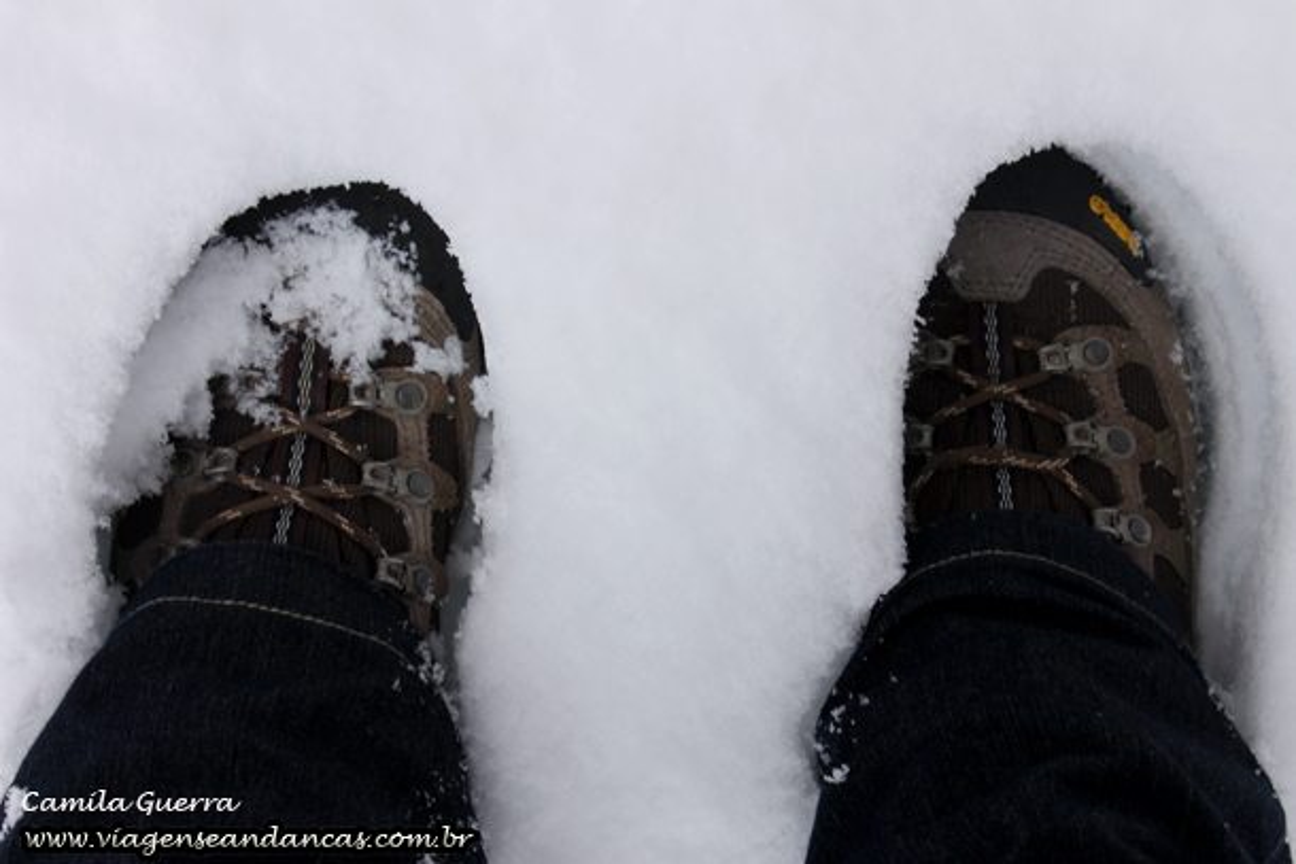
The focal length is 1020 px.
Looking at the clump of snow on boot @ (258, 330), how wide is it in millimeters? 67 millimetres.
What's the physical length of the clump of snow on boot @ (258, 330) in millimeters? 125 millimetres.
I need the width of the hiking boot @ (1054, 374). [millimeters] 104 millimetres.
I need the actual distance from the jeans cuff @ (277, 591) to the hiking boot @ (1054, 374), not the on-screen one. [millimeters] 278 millimetres.
